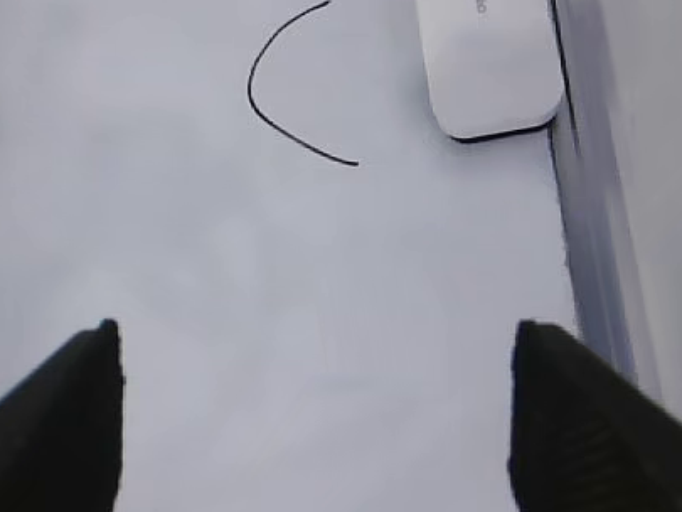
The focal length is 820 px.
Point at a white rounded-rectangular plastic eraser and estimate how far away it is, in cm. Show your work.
Location: (492, 61)
Edges: (421, 29), (548, 8)
Size in the image = √((548 − 421)² + (29 − 8)²) = 129 px
Physical size ≈ 6.1 cm
Depth = focal length × physical size ÷ size in the image = 820 × 6.1 ÷ 129 = 38.8 cm
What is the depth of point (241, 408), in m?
0.389
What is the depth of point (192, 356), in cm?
40.4
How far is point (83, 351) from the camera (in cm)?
10.5
